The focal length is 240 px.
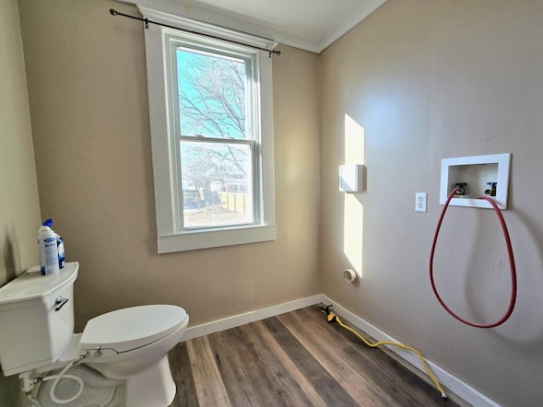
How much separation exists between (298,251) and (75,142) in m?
1.83

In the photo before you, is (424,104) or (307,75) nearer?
(424,104)

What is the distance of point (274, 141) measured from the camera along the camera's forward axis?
209 cm

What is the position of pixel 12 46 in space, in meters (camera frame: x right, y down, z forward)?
(-1.34, -0.81, 1.32)

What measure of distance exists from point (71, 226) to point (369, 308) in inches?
83.9

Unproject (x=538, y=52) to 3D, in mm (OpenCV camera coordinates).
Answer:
(1090, -616, 972)

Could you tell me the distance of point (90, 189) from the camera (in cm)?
157

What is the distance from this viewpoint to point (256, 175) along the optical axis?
209cm

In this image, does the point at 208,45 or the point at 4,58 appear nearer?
the point at 4,58

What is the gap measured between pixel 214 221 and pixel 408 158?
4.78 feet

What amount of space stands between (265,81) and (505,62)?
4.86 ft

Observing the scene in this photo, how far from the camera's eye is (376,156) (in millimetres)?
1722

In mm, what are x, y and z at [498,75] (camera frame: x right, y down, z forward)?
(1038, -586, 1094)

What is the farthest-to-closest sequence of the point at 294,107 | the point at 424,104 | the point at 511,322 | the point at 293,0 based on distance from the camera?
the point at 294,107 > the point at 293,0 > the point at 424,104 > the point at 511,322

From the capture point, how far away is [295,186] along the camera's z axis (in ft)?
7.26

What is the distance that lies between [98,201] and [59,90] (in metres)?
0.67

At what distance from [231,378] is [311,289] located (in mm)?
1121

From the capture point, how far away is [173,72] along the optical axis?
5.80 ft

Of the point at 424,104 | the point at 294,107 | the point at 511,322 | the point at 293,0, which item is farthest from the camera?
the point at 294,107

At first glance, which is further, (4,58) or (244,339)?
(244,339)

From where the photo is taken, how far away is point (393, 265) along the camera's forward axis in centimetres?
164

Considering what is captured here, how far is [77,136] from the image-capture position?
1531 millimetres

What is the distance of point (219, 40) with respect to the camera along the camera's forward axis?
6.03 feet
